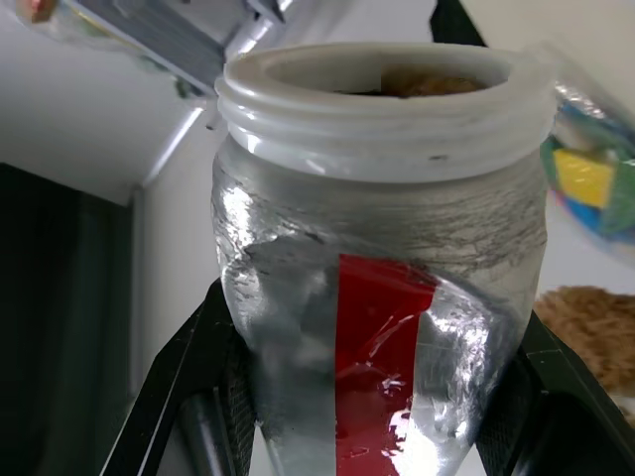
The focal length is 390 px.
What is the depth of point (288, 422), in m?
0.069
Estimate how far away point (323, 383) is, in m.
0.061
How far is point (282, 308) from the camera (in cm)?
5.7
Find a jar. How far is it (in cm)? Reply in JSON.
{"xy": [380, 220], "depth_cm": 5.3}
